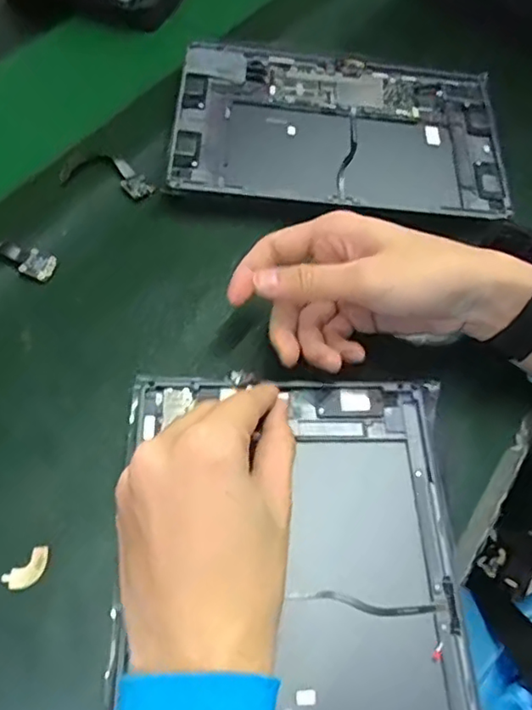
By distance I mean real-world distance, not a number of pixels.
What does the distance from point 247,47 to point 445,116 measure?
0.178 metres

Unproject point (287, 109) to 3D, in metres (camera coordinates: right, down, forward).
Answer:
(0.017, -0.197, 0.489)

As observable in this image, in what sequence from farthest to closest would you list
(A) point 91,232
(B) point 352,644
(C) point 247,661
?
(A) point 91,232 > (B) point 352,644 > (C) point 247,661

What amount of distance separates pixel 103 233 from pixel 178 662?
0.308 meters

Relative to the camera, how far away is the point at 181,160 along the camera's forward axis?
0.446 metres

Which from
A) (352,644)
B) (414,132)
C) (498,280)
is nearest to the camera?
(352,644)

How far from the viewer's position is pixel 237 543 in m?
0.223

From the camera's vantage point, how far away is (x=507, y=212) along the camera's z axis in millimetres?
449

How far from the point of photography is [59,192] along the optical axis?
449 mm

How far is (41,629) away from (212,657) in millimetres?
124

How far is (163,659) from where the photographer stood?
216 mm

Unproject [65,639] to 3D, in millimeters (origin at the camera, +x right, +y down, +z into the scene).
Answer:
(-99, 140, 292)

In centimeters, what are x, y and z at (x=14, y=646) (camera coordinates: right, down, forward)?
(-12.3, 14.2, 28.9)

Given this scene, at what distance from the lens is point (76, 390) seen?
37.5cm

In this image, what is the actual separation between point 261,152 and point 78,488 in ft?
0.933

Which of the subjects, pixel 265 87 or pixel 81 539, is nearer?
pixel 81 539

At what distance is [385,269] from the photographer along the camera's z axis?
323mm

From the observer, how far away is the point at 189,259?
0.430 meters

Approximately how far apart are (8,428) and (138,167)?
22.1 centimetres

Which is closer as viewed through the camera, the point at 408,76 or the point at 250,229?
the point at 250,229

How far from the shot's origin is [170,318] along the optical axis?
407 millimetres

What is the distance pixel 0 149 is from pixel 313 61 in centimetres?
27.7

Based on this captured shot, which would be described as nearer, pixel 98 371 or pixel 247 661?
pixel 247 661
